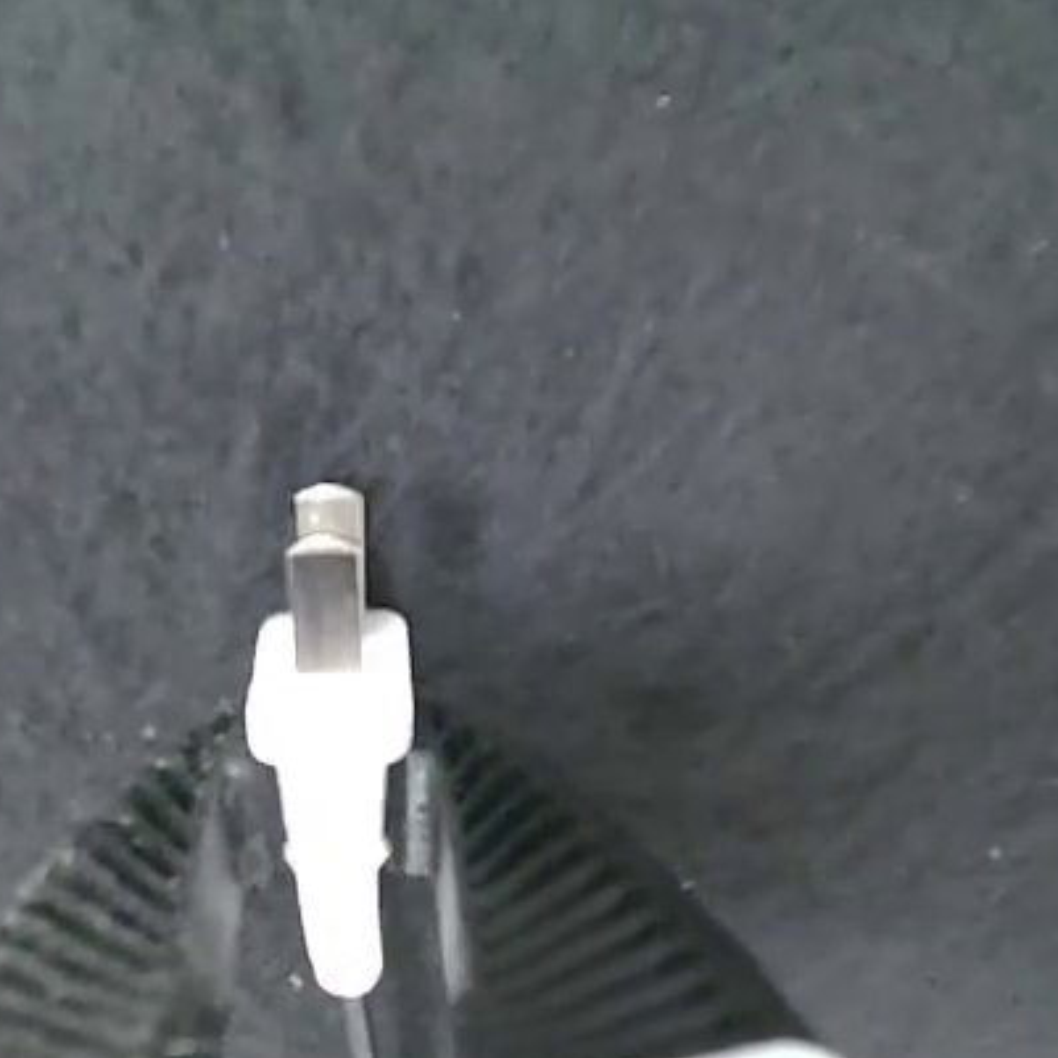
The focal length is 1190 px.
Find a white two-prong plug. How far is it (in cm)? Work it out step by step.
Position in the image: (333, 647)
Opposite edges: (249, 740), (410, 740)
Size in the image = 410 - 249 = 161 px
Real size ≈ 1.6 cm
Distance from the camera = focal length · real size / size in the image = 1190 · 1.6 / 161 = 11.8 cm
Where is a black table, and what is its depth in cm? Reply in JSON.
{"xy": [848, 352], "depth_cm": 10.7}
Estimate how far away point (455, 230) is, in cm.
10.4
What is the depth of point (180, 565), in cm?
11.8
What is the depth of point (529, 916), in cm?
9.6
